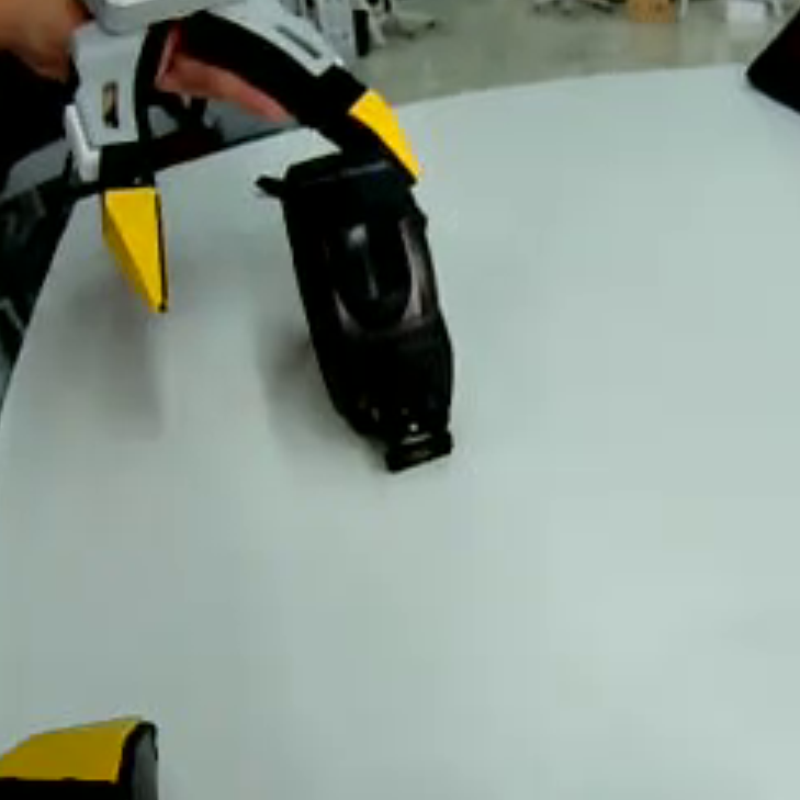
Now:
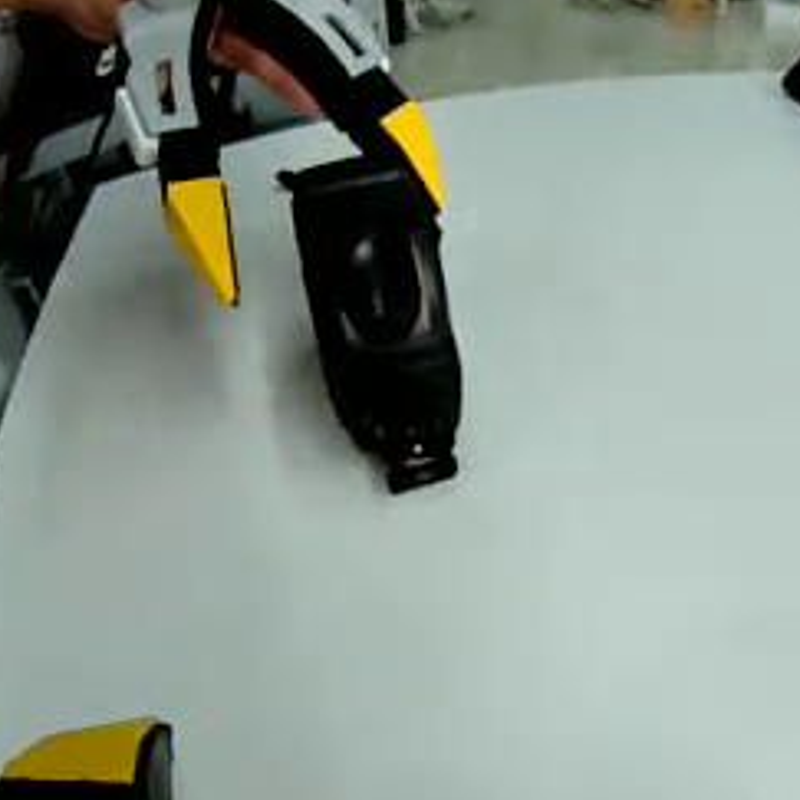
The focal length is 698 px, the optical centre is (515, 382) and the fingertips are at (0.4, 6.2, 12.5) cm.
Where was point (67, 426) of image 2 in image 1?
[61, 428]
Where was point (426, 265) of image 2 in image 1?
[416, 249]
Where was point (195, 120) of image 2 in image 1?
[136, 133]
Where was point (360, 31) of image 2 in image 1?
[312, 37]
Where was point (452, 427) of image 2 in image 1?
[446, 405]
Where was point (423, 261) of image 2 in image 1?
[412, 246]
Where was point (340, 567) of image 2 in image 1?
[335, 558]
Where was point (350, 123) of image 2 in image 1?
[323, 122]
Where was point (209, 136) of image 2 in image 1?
[150, 149]
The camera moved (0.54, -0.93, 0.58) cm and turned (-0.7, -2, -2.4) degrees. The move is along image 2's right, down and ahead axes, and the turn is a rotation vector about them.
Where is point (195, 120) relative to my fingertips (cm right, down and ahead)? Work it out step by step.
Match in image 1: (136, 133)
Lens distortion: too large to triangulate
Depth ≈ 23.1 cm
Right of the camera ≈ -12.1 cm
Down from the camera ≈ -10.0 cm
Offset = (right, down, depth) - fingertips = (-12.1, -10.0, 23.1) - (0.4, 6.2, 12.5) = (-12.5, -16.2, 10.6) cm
Between the fingers? no
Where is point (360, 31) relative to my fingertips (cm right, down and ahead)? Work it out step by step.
Match in image 1: (312, 37)
Lens distortion: too large to triangulate
Depth ≈ 26.5 cm
Right of the camera ≈ -6.6 cm
Down from the camera ≈ -15.0 cm
Offset = (right, down, depth) - fingertips = (-6.6, -15.0, 26.5) - (0.4, 6.2, 12.5) = (-7.0, -21.2, 14.0) cm
Between the fingers? no
